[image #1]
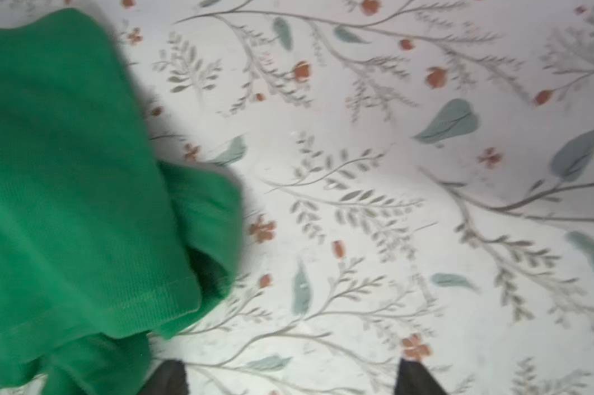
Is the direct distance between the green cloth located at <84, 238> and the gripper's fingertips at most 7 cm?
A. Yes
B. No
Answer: B
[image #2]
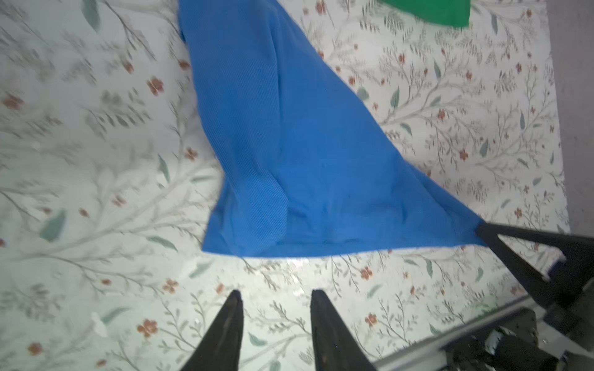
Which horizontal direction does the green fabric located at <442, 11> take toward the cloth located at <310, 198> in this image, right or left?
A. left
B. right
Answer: A
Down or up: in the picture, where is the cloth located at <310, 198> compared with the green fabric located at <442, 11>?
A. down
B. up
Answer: A
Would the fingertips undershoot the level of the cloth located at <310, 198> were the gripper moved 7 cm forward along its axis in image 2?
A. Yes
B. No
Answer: A
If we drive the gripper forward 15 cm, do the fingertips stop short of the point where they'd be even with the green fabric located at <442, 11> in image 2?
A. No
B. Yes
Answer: B
